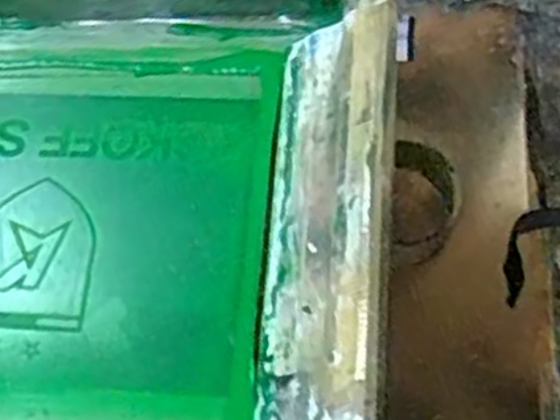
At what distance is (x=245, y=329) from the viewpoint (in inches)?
23.77

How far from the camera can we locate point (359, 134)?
1.819 ft

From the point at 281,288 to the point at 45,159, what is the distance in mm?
219

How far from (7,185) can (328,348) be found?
282 millimetres

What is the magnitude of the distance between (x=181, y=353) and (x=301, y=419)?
4.58 inches

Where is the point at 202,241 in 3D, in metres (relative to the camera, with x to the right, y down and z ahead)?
(-0.055, 0.021, 0.635)

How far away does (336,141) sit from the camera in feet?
1.89

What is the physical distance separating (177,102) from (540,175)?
0.28m

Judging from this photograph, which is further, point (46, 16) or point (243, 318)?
point (46, 16)

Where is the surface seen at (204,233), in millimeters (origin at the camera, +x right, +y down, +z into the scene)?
(-54, 16, 638)

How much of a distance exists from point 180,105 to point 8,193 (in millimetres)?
141

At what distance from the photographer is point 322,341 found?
1.723ft

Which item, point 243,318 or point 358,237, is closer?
point 358,237

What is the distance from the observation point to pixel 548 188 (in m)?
0.69

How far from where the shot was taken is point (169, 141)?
0.66m

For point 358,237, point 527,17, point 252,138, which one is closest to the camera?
point 358,237

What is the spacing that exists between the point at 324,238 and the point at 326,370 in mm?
82

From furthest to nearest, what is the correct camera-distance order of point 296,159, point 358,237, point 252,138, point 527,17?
1. point 527,17
2. point 252,138
3. point 296,159
4. point 358,237

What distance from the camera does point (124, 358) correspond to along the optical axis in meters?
0.60

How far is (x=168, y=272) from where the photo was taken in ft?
2.06

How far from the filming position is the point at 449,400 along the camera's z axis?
24.76 inches

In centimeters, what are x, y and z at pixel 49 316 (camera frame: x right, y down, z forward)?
(-15.7, 7.2, 61.7)
